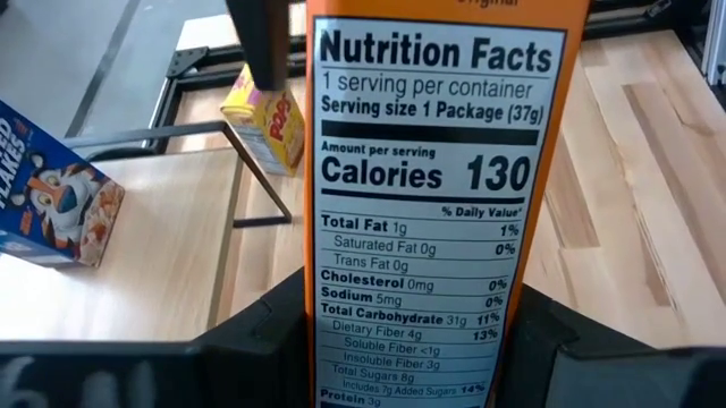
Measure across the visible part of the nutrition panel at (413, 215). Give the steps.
Physical span ≈ 3.7 cm
Edge pixels: (314, 212), (527, 219)
Apparent span = sqrt((527 - 314)^2 + (219 - 212)^2) = 213 px
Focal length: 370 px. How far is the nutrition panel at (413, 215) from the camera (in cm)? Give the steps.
Depth = focal length * physical span / apparent span = 370 * 3.7 / 213 = 6.4 cm
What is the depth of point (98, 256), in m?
0.285
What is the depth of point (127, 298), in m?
0.269
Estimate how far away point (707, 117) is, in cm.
43.1
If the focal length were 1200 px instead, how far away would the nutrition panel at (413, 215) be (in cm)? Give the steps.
Depth = focal length * physical span / apparent span = 1200 * 3.7 / 213 = 20.8 cm
